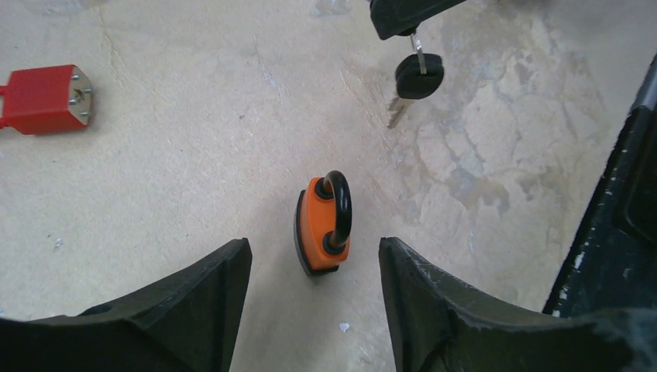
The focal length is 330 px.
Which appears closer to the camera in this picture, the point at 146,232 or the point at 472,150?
the point at 146,232

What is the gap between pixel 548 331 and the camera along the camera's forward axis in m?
0.041

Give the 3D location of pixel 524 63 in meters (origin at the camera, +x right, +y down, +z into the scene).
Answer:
(0.163, -0.107, 0.280)

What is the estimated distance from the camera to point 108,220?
0.173 metres

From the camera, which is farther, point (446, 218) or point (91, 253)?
point (446, 218)

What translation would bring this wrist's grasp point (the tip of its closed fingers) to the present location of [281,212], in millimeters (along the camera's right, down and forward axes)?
(-22, -11, 46)

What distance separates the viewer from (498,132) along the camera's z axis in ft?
0.818

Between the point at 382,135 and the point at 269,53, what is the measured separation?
97 millimetres

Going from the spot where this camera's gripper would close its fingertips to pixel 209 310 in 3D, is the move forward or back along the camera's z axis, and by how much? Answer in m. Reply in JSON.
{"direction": "back", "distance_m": 0.051}

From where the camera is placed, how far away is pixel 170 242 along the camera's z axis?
6.94 inches

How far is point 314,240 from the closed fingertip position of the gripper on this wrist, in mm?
4

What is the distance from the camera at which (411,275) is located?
0.321ft

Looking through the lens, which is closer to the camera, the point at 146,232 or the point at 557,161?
the point at 146,232

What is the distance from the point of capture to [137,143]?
19.0cm

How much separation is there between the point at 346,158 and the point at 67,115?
153 mm

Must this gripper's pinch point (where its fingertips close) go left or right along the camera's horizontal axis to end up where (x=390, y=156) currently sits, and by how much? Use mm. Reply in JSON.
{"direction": "right", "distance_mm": 46}

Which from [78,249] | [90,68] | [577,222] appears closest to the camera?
[78,249]

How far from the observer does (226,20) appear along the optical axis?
0.231m

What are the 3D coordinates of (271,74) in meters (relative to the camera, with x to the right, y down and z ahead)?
(-0.042, -0.077, 0.224)

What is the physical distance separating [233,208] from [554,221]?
0.218 metres

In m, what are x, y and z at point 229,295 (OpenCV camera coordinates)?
(-0.036, 0.037, 0.116)

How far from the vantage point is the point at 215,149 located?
19.8 centimetres

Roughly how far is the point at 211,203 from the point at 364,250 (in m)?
0.092

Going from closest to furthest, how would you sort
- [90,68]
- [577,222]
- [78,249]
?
[78,249], [90,68], [577,222]

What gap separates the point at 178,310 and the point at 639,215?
30.6cm

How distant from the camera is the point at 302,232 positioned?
0.545ft
